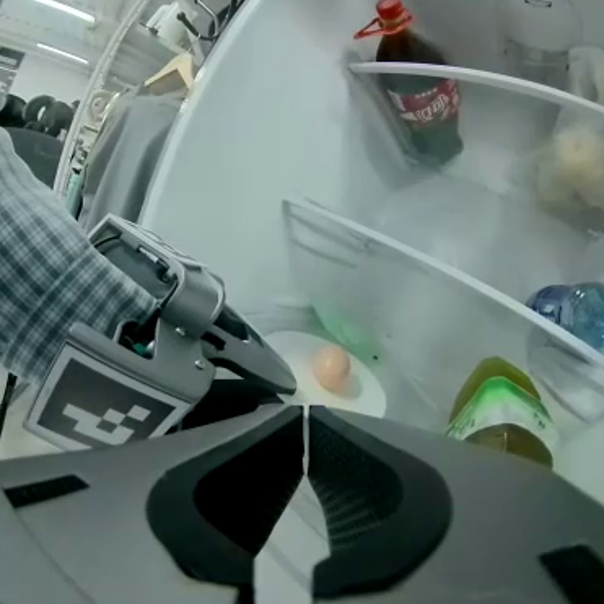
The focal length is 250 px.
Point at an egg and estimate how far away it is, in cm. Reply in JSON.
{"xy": [329, 360], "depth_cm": 24.6}
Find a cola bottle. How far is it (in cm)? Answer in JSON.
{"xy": [427, 103], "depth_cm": 26.4}
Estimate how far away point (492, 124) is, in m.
0.35
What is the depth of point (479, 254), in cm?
39.2
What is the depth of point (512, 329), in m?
0.35
